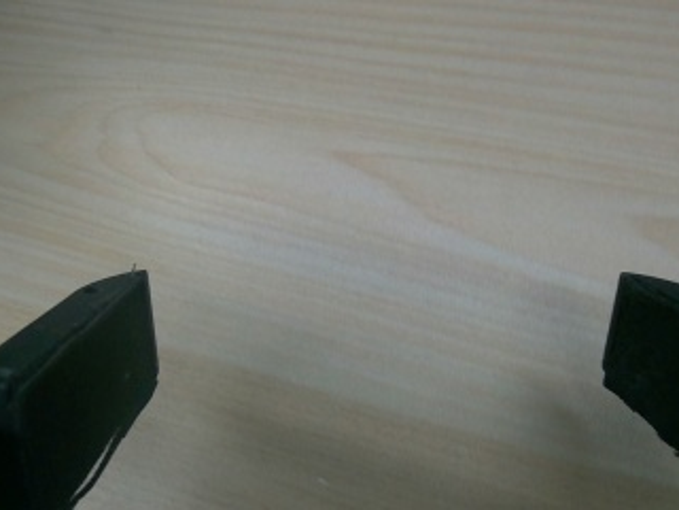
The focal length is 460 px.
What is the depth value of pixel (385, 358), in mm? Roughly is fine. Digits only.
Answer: 114
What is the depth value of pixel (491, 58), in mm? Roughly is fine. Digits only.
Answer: 159
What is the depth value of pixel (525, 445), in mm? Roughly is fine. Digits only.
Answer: 103
